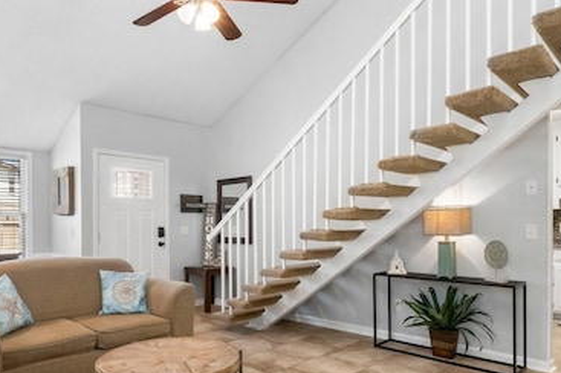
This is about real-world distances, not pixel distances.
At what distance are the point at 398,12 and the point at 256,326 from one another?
3.62 m

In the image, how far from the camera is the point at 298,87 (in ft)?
17.9

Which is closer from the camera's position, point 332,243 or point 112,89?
point 332,243

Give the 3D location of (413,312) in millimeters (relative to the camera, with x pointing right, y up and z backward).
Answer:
(1266, -1223, -4131)

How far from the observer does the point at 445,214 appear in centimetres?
370

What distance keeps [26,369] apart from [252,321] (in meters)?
2.57

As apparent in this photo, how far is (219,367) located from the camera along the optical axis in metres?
2.15

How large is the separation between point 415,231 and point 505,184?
2.88ft

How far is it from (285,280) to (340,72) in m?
2.46

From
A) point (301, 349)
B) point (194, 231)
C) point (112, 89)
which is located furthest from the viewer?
point (194, 231)

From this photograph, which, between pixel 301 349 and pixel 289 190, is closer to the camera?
pixel 301 349

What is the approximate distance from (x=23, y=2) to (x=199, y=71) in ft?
6.55

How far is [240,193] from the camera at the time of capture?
5.94 metres

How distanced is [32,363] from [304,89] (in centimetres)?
406

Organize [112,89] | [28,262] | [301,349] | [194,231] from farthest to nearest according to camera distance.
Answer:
1. [194,231]
2. [112,89]
3. [301,349]
4. [28,262]

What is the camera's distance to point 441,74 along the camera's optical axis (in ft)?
13.9

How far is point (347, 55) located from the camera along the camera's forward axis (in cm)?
505

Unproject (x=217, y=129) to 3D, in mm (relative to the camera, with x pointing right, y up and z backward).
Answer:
(-930, 809, -6406)

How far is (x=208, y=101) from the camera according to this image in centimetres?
595

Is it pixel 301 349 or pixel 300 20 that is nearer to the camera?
pixel 301 349

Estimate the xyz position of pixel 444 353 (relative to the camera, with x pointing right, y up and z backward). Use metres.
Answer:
(1.39, -1.44, -3.65)

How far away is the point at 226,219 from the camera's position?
457 cm

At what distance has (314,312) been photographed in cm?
493
